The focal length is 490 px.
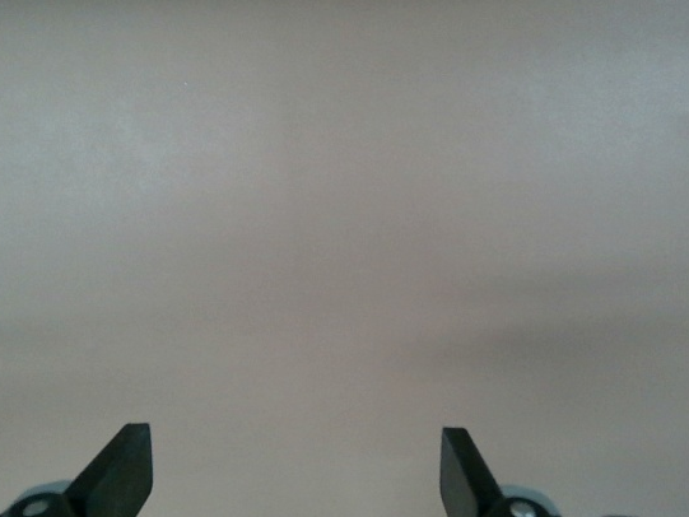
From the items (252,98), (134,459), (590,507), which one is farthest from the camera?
(590,507)

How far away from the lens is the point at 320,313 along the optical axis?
2.024 feet

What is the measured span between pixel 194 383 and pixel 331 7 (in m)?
0.488

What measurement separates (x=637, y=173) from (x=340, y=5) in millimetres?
403

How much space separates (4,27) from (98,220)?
9.61 inches

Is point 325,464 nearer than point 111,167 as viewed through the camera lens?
No

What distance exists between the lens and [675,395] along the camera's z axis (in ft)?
2.083

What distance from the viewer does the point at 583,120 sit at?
58.3 cm

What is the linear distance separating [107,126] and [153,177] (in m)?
0.079

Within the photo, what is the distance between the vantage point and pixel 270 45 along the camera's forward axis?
564 mm

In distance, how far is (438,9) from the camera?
1.841 feet

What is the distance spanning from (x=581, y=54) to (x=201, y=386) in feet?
2.005

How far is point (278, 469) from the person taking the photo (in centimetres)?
64.5

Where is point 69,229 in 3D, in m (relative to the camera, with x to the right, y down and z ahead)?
(-0.339, -0.035, 0.595)

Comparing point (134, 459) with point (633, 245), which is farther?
point (633, 245)

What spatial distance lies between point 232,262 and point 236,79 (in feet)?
0.714

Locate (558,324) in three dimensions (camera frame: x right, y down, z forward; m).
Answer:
(0.267, 0.082, 0.620)

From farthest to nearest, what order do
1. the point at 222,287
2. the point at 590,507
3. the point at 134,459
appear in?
the point at 590,507 → the point at 222,287 → the point at 134,459

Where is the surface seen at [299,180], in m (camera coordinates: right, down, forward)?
(-0.054, -0.094, 0.590)

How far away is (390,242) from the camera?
0.603 meters

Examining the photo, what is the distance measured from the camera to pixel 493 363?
627mm

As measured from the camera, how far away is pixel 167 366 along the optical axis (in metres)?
0.624

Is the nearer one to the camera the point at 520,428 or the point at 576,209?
the point at 576,209
